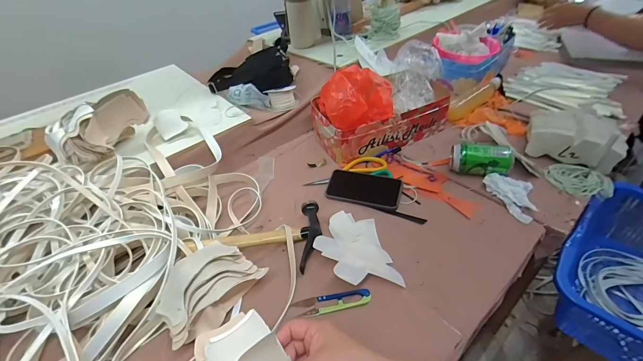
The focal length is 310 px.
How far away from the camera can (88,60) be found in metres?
1.653

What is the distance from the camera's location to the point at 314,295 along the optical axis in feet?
1.559

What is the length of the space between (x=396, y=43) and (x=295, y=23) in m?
0.333

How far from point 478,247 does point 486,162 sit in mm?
189

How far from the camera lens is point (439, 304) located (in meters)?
0.475

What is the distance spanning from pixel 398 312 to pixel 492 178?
0.347 m

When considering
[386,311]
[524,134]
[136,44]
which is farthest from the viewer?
[136,44]

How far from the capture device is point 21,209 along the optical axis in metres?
0.552

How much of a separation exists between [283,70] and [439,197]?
0.530 meters

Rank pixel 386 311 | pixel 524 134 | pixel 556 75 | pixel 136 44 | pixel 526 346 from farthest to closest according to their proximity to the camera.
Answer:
pixel 136 44 > pixel 526 346 > pixel 556 75 > pixel 524 134 > pixel 386 311

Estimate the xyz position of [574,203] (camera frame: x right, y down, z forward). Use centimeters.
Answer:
(47.7, 4.3, 58.5)

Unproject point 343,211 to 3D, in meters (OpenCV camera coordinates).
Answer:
(0.042, 0.061, 0.608)

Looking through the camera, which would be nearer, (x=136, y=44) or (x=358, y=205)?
(x=358, y=205)

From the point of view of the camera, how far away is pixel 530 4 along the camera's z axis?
1.362m

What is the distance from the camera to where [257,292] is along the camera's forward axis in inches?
19.44

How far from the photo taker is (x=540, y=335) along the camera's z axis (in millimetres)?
1036

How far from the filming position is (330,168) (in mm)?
719

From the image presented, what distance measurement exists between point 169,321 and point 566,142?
78.9cm

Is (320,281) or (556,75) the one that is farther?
(556,75)

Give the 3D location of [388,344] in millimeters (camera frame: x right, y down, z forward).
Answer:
(91, 223, 421)

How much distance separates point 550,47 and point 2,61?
2312mm

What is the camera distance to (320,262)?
508 mm

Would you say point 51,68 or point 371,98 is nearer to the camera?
point 371,98
